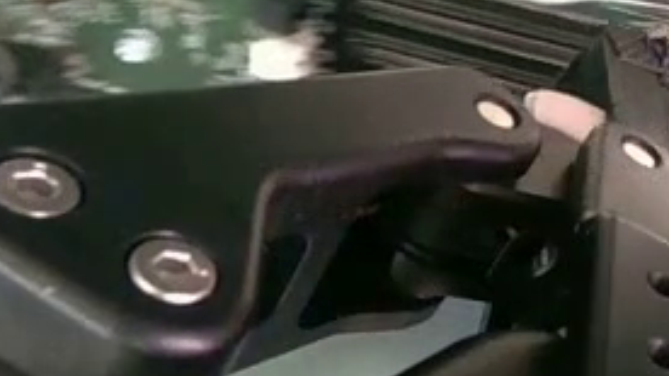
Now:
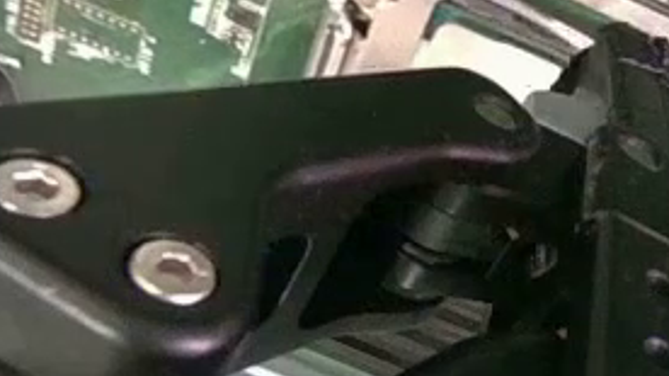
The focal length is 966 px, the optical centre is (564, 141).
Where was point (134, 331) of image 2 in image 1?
on the gripper
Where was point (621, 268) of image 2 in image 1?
on the gripper
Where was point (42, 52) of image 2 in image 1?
out of view
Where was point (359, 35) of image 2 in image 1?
out of view
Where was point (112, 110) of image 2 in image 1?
on the gripper
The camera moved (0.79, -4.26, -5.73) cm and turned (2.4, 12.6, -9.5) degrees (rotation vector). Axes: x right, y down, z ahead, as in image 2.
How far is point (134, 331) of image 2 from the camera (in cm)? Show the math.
In image 1: it moves with the camera, so can't triangulate
Depth by eye ≈ 6.4 cm
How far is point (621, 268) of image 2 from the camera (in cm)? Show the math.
In image 1: it moves with the camera, so can't triangulate
Depth by eye ≈ 9.1 cm
